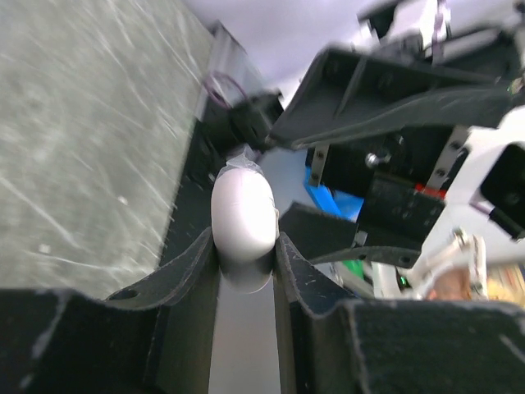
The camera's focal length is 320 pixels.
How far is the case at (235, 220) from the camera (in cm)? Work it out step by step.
Physical size ≈ 2.5 cm
Endpoints: (212, 222), (278, 217)
Apparent size = √((278 - 212)² + (222 - 217)²) = 66 px
Distance = focal length · physical size / apparent size = 320 · 2.5 / 66 = 12.1 cm
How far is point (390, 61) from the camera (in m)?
0.168
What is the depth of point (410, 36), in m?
0.321
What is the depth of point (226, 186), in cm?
11.6
